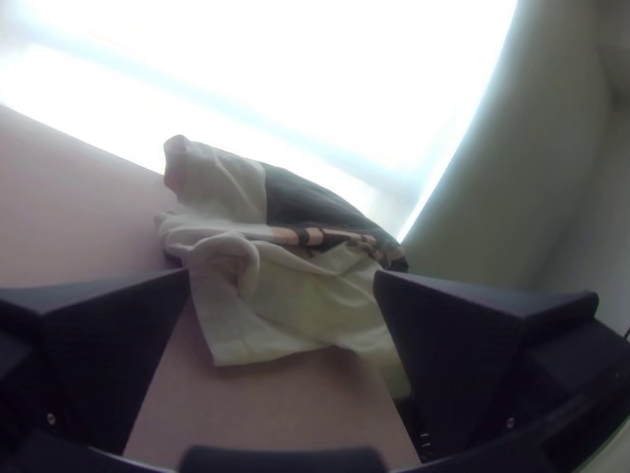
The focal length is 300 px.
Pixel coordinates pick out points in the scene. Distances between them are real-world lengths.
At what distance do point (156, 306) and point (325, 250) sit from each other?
0.820ft

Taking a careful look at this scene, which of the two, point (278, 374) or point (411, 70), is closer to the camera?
point (278, 374)

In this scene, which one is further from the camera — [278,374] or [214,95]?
[214,95]

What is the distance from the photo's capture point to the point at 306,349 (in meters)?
0.292

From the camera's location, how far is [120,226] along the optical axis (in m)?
0.305

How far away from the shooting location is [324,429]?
22.5 cm

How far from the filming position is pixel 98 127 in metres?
0.518

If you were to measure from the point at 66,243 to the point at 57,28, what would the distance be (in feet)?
2.027

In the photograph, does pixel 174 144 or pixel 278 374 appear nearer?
pixel 278 374

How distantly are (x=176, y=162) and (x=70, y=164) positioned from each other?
20.5 centimetres

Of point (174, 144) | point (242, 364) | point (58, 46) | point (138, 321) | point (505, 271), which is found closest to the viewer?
point (138, 321)

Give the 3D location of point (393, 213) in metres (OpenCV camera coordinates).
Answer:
(0.213, -0.060, 0.799)

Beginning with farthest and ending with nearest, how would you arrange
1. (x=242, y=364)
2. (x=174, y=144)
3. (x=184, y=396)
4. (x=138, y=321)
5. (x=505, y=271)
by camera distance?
(x=505, y=271) > (x=174, y=144) > (x=242, y=364) > (x=184, y=396) > (x=138, y=321)

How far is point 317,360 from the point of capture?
11.97 inches

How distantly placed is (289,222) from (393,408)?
24.6 cm

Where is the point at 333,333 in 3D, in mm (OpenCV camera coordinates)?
(21, 102, 307)

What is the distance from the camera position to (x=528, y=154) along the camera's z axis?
31.80 inches

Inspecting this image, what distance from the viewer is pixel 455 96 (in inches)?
26.88

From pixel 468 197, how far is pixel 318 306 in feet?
2.331

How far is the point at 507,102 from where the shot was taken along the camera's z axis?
708 millimetres

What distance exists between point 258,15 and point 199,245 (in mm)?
547

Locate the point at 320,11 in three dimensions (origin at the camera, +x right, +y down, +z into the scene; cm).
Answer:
(2.5, -49.0, 52.9)

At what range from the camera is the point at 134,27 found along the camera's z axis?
1.459 feet
